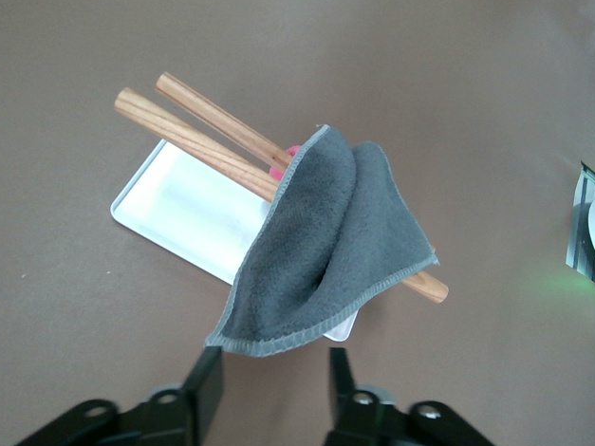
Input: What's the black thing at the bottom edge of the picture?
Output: It's the gripper, with its two fingers pointing into the frame.
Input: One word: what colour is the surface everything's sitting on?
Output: Brown
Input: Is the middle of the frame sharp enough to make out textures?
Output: Yes, it's in fairly good focus and textures show up.
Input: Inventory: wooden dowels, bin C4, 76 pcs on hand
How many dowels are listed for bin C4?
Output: 76 pcs
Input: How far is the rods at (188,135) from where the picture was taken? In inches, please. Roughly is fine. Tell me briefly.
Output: The range from the camera to the rods at (188,135) is 8 inches.
